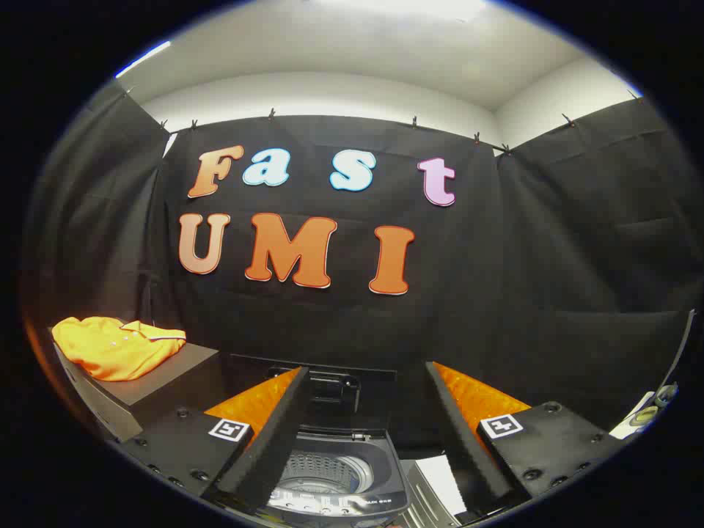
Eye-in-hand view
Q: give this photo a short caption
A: gripper facing a fast umi sign
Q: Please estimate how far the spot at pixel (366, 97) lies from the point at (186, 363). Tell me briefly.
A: The distance is about 193.6 centimetres.
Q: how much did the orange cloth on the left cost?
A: the photo doesn't show what it cost, so i can't tell.
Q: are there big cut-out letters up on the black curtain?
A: yes, there are colourful letters stuck across it.
